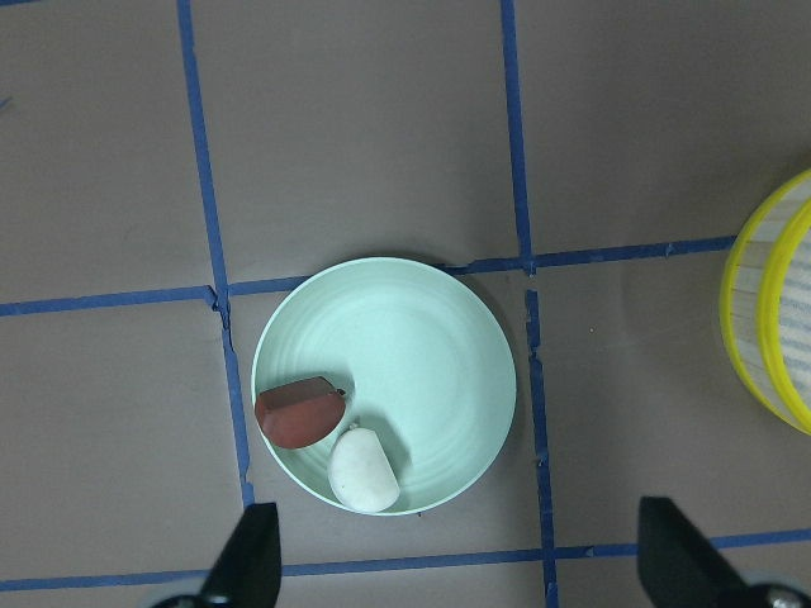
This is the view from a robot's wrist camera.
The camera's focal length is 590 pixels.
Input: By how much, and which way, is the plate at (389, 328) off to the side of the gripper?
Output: About 3.0 centimetres to the left.
